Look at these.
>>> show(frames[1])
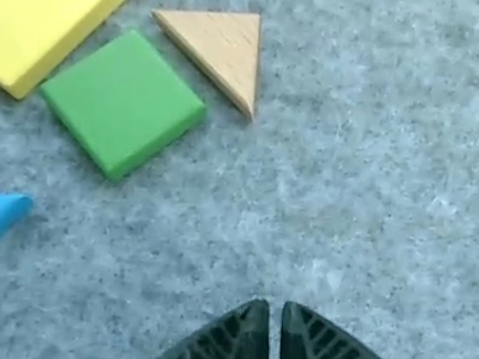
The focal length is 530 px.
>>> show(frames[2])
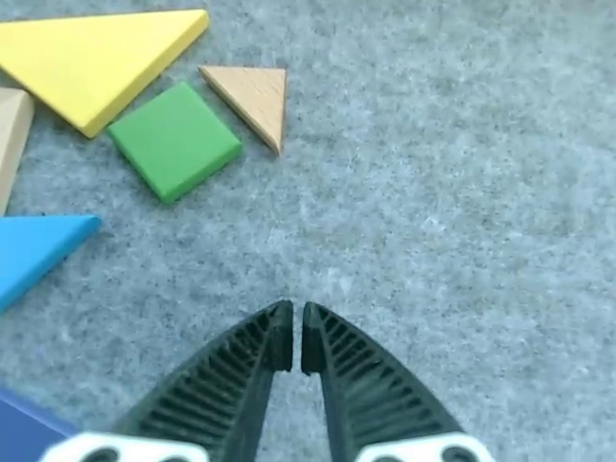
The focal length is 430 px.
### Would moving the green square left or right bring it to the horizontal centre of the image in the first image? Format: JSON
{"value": "right"}

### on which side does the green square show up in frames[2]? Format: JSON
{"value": "left"}

